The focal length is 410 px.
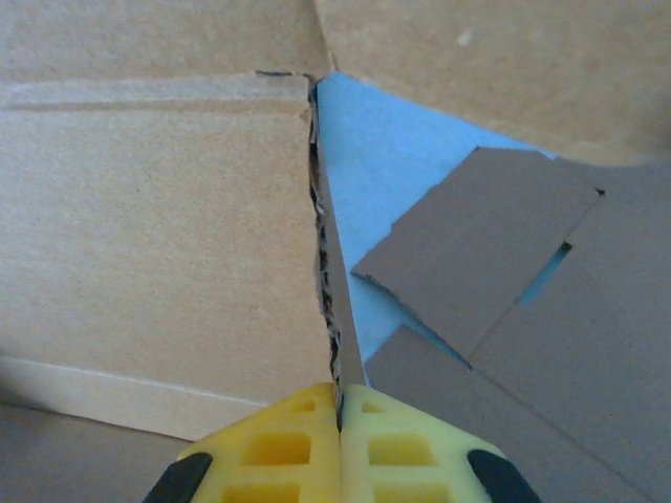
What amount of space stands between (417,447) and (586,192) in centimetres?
30.2

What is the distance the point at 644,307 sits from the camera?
0.246 meters

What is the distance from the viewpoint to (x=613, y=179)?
0.308m

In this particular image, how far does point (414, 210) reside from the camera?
315 millimetres

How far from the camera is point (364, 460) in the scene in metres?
0.062

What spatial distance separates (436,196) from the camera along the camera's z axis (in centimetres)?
32.1

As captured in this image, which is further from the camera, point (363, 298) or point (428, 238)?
point (428, 238)

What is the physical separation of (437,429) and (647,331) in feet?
0.777

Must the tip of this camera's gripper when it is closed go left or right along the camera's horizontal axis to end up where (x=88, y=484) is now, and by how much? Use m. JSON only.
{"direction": "left", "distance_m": 0.141}

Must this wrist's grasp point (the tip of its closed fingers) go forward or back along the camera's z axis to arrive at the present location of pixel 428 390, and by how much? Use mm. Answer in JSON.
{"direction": "forward", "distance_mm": 142}

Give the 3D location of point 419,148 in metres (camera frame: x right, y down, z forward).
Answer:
(0.077, -0.091, 0.357)

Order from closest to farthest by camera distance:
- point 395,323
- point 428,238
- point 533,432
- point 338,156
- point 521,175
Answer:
1. point 533,432
2. point 395,323
3. point 428,238
4. point 521,175
5. point 338,156

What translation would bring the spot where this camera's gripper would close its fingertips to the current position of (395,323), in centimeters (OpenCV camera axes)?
(4.0, 1.0, 16.9)

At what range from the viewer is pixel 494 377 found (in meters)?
0.234

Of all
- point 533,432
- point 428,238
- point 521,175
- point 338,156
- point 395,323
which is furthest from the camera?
point 338,156

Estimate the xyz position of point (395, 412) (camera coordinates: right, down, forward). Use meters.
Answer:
(0.012, 0.030, 0.077)

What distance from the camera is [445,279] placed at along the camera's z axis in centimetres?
27.6

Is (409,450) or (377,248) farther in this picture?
(377,248)

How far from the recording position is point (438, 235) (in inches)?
11.75

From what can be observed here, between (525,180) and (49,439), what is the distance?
374 mm

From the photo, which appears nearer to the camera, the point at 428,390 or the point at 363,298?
the point at 428,390

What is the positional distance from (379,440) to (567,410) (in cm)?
19.7

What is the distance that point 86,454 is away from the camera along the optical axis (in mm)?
245

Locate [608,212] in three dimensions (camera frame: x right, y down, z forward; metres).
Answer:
(0.198, -0.029, 0.291)

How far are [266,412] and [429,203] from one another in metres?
0.265

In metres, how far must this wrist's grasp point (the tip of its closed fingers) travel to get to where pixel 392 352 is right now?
0.164

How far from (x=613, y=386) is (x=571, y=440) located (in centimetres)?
4.1
